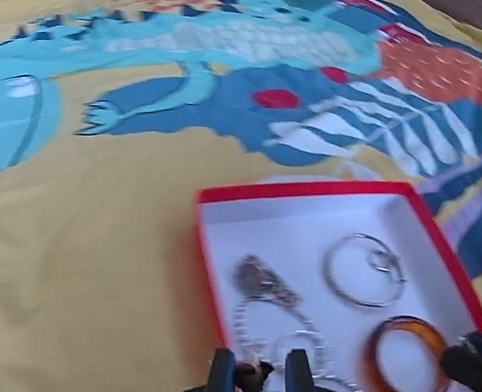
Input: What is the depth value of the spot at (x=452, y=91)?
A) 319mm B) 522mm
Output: B)
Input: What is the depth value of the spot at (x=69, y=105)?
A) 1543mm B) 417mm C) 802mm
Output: B)
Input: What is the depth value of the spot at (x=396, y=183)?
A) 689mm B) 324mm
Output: B)
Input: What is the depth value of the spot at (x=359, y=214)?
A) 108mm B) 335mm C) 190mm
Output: B)
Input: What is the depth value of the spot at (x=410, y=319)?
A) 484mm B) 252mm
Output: B)
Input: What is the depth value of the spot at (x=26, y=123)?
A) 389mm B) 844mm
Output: A)
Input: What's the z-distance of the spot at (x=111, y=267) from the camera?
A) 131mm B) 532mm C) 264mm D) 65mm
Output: C)
